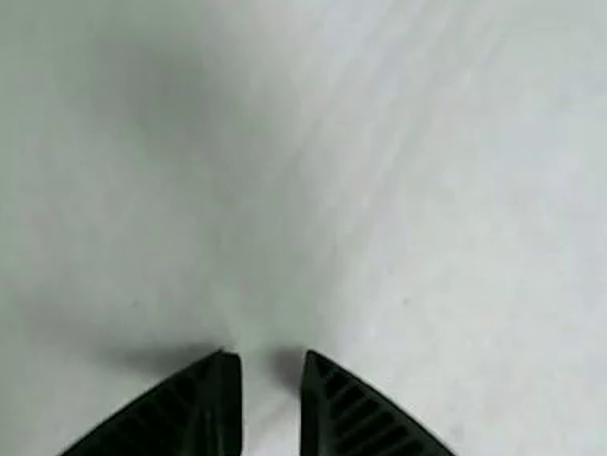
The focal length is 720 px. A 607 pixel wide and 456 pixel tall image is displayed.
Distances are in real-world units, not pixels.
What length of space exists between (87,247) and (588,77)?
108mm

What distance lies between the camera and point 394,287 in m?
0.159

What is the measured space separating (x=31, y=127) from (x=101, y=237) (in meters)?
0.025

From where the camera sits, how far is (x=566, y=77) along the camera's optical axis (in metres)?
0.152

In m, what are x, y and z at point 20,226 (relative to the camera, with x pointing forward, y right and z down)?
(0.143, -0.057, 0.000)

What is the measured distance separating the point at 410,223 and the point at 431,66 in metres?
0.032

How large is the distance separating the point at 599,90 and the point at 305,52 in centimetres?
6.1

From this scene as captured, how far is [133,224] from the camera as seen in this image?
14.8 centimetres

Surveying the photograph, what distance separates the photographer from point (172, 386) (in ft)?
0.402

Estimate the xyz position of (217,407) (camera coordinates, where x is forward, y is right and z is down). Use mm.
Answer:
(124, -15, 31)

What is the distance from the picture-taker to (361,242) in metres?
0.154

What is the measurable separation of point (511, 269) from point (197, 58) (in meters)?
0.080

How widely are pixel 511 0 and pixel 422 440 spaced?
0.289 feet

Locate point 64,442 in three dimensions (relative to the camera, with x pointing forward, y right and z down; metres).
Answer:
(0.155, -0.053, 0.047)

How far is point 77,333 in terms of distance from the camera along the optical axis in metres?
0.150

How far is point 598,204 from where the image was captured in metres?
0.159

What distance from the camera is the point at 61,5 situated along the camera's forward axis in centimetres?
13.5

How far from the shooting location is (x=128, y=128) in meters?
0.142
